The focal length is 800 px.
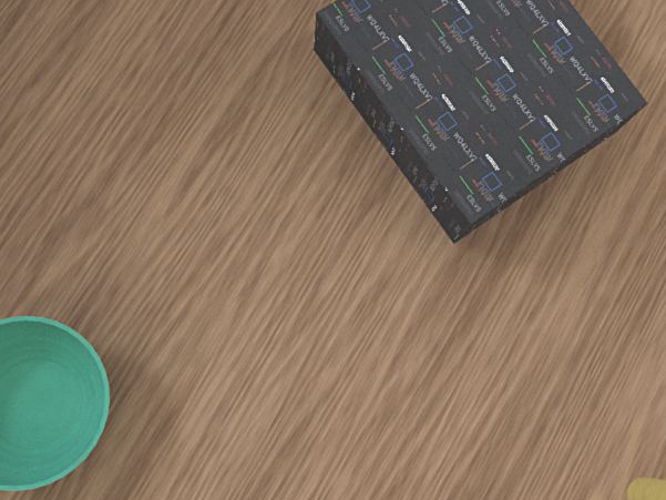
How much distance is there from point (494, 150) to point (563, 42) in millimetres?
99

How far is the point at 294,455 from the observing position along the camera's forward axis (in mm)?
567

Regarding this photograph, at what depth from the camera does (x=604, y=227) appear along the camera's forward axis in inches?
24.25

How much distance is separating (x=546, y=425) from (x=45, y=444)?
0.35 meters

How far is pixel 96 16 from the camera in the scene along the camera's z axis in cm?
63.1

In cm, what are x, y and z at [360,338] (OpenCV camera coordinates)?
(2.0, 6.5, 58.7)

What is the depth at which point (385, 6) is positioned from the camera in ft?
1.90

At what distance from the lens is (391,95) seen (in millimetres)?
566

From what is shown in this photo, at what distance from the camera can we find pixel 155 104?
0.62 meters

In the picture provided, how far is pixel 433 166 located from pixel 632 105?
154mm

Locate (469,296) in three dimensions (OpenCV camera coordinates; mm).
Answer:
(102, 35, 599)

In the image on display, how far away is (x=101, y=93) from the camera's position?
61.8cm

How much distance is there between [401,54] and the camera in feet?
1.88

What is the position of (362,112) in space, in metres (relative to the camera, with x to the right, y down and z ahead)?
(0.023, -0.105, 0.616)

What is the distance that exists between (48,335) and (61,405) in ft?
0.17

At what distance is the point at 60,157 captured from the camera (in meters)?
0.60
